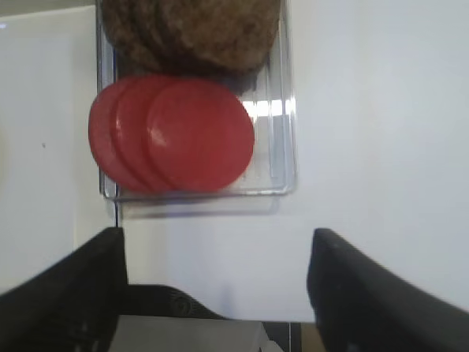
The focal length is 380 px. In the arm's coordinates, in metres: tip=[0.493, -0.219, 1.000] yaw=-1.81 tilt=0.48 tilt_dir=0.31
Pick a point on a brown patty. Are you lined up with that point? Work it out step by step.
Brown patty: pixel (229, 35)
Where the gripper would land: (277, 217)
Gap right in the image ≈ -0.029 m
Gap up in the image ≈ 0.127 m
Image right, in the arm's axes = (cos(yaw), sin(yaw)) = (cos(-1.81), sin(-1.81)) = (-0.237, -0.972)
Image up, in the arm's axes = (-sin(yaw), cos(yaw)) = (0.972, -0.237)
Move = gap right × image right + gap up × image up = -0.029 × (-0.237, -0.972) + 0.127 × (0.972, -0.237) = (0.130, -0.002) m
New position = tip + move = (0.493, -0.219) + (0.130, -0.002) = (0.623, -0.221) m
Distance to move = √(0.130² + (-0.002)²) = 0.130 m
Lined up (within 0.02 m)? 0.130 ≥ 0.02, so no
